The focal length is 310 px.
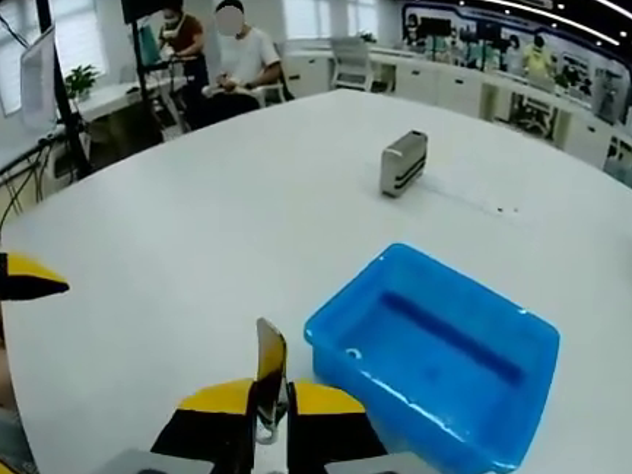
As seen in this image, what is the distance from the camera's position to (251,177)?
1.541ft

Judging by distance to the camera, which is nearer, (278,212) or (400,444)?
(400,444)

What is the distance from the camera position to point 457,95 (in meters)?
2.00

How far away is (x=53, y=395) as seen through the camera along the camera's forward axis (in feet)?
0.54

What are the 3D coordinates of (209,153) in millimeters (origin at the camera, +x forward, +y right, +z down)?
(561, -205, -163)

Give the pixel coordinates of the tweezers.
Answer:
[269,366]

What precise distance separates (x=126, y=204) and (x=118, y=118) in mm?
2109

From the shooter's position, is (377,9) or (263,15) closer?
(263,15)

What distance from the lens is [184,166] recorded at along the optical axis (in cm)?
51.6

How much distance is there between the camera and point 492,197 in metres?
0.43

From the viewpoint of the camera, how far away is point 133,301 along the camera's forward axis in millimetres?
263

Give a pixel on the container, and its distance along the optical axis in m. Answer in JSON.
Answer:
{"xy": [434, 356], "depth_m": 0.224}

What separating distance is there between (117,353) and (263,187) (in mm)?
304

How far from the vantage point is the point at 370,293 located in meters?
0.25

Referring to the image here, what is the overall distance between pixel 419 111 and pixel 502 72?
3866mm

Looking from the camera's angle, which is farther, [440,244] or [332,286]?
[440,244]

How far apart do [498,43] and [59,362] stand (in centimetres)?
504.6

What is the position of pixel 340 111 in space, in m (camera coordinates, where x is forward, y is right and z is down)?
(0.792, 0.075, -0.340)

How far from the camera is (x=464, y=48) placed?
143.86 inches
